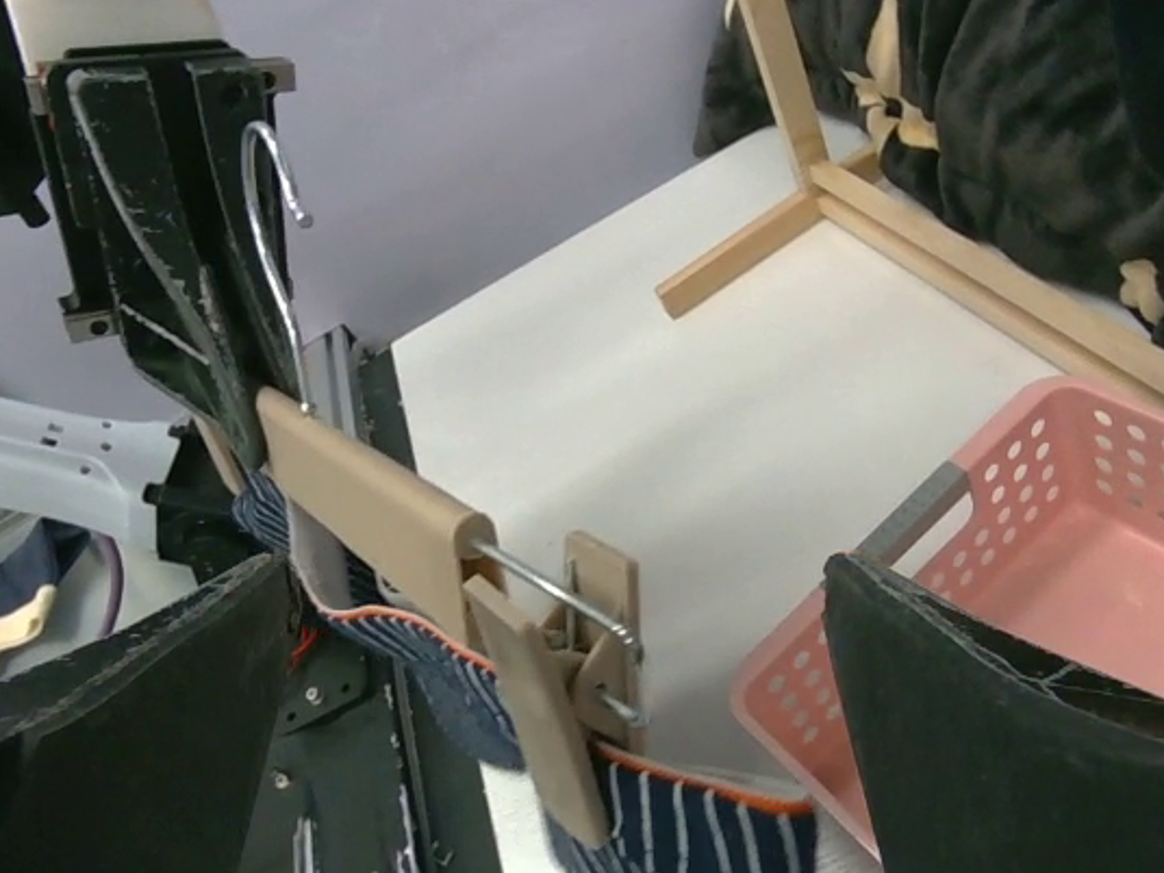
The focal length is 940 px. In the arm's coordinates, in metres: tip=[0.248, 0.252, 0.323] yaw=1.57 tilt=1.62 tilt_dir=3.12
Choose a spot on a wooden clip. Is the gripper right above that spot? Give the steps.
Wooden clip: pixel (552, 739)
Going straight down, the gripper lands at: (593, 623)
Gap right in the image: about -0.015 m
Gap up in the image: about -0.012 m
Image right, in the arm's axes = (cos(yaw), sin(yaw)) = (cos(1.57), sin(1.57)) = (0.001, 1.000)
Image up, in the arm's axes = (-sin(yaw), cos(yaw)) = (-1.000, 0.001)
Move = gap right * image right + gap up * image up = -0.015 * (0.001, 1.000) + (-0.012) * (-1.000, 0.001) = (0.012, -0.015) m
Goal = tip + move = (0.248, 0.252) + (0.012, -0.015) = (0.260, 0.237) m
Length of the move = sqrt(0.012^2 + (-0.015)^2) = 0.019 m
Lined up (within 0.02 m)? 0.019 < 0.02, so yes
